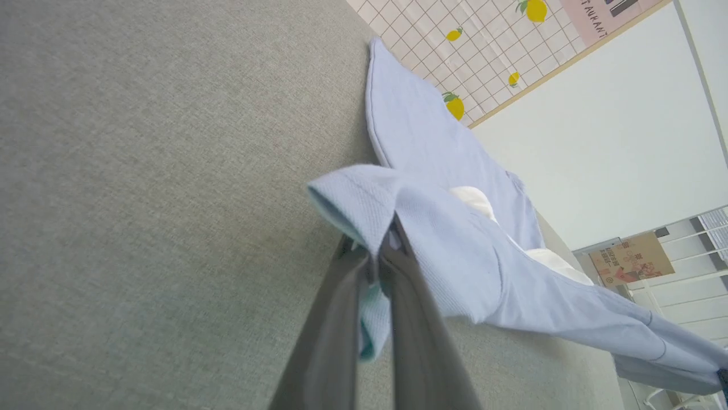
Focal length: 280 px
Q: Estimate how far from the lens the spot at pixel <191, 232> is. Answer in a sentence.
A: The depth of the spot at pixel <191, 232> is 0.15 meters.
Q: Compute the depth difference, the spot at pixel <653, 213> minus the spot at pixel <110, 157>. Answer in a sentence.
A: The depth gap between the spot at pixel <110, 157> and the farther spot at pixel <653, 213> is 1.16 meters.
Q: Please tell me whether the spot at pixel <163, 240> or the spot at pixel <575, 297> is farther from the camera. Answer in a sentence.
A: Comparing the spot at pixel <575, 297> and the spot at pixel <163, 240>, the more distant object is the spot at pixel <575, 297>.
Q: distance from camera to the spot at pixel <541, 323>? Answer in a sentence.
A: The camera is separated from the spot at pixel <541, 323> by 0.25 meters.
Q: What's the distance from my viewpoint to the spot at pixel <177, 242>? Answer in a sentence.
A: From the viewpoint of this photo, the spot at pixel <177, 242> is 0.15 meters away.
